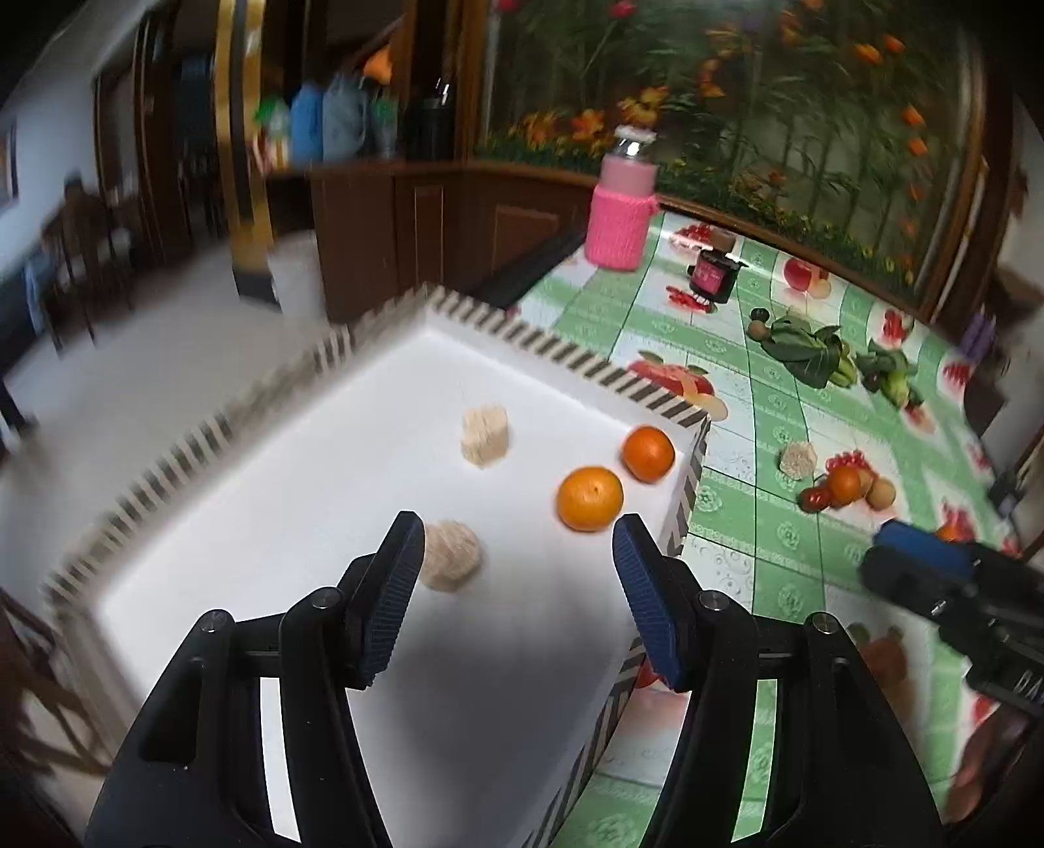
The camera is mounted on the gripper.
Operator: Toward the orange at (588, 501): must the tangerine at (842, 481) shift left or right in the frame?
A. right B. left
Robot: B
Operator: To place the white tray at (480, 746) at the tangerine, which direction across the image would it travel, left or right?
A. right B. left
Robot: A
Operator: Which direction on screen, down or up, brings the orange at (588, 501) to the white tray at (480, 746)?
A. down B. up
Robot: A
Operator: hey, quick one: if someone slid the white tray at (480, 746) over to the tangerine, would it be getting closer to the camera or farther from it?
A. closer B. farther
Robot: B
